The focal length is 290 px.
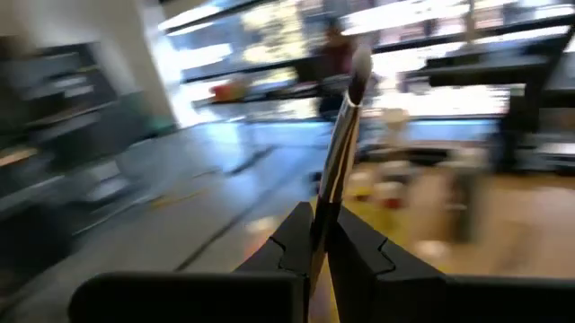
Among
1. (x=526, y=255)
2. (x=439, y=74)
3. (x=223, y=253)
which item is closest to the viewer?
(x=526, y=255)

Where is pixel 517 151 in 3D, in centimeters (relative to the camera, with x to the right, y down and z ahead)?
(50.3, -2.9, 63.9)

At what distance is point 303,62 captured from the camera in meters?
2.434

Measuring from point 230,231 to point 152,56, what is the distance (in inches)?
138.67

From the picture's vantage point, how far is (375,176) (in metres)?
0.760

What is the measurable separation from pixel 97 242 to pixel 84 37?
2951 mm

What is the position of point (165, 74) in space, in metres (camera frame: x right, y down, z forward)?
(-1.966, -1.430, 4.570)

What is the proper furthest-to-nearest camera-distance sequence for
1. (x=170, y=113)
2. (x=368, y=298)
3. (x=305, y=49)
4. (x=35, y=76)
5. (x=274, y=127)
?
(x=170, y=113), (x=274, y=127), (x=305, y=49), (x=35, y=76), (x=368, y=298)

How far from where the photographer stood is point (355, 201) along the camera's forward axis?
21.96 inches

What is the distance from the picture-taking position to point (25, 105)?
248.3 centimetres

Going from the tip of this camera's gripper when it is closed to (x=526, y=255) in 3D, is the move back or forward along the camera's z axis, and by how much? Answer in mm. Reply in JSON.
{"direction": "forward", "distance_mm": 334}

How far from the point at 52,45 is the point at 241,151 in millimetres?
2657

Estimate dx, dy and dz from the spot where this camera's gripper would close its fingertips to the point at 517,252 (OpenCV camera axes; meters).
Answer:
(0.348, 0.120, 0.343)

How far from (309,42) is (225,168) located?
1823 millimetres

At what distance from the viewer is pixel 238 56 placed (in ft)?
13.641

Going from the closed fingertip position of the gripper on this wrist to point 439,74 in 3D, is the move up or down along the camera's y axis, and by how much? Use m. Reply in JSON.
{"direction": "up", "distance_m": 0.358}

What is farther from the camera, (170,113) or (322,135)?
(170,113)

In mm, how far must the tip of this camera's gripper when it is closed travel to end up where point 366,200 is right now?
492

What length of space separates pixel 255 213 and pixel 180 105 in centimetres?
325.2

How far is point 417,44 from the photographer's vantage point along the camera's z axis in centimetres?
293.3

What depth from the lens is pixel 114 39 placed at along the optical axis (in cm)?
401.2

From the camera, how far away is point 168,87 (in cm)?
463.8

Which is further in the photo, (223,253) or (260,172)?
(260,172)

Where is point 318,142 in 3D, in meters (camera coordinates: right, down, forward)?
(0.338, -0.266, 3.489)

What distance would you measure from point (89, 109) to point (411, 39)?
10.691 feet

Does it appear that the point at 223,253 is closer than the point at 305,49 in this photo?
Yes

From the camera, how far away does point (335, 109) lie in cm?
280.3
